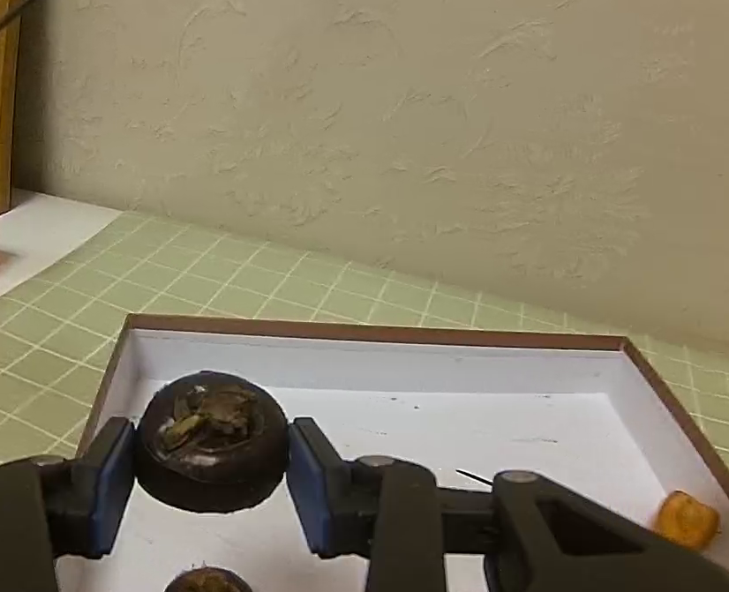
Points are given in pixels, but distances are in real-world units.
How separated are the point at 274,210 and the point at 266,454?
0.48 meters

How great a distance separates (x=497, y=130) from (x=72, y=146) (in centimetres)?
42.5

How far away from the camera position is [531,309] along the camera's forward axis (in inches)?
21.24

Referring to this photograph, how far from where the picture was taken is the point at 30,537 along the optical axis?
0.07m

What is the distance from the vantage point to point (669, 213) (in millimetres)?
512

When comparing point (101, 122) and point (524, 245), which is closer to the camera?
point (524, 245)

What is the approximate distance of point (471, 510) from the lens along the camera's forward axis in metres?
0.10

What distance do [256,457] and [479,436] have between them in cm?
26.6

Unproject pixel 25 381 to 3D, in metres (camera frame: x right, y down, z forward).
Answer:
(-0.205, 0.054, 0.360)

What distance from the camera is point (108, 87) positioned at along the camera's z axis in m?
0.59

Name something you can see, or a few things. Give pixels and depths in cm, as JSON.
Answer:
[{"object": "box", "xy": [406, 336], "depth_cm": 40.1}, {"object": "dark fruit", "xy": [213, 451], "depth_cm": 13.7}, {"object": "green cloth", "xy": [265, 286], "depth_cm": 50.6}, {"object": "tray", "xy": [671, 400], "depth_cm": 37.3}]

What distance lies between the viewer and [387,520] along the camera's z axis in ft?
0.29

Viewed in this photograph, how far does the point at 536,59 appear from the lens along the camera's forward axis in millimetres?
491

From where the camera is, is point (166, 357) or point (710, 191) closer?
point (166, 357)

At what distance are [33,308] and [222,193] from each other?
0.23 meters

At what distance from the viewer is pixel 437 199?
0.56 metres

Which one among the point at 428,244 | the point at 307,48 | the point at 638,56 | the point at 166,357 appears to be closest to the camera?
the point at 166,357

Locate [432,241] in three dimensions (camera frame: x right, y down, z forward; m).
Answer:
(0.060, -0.047, 0.575)
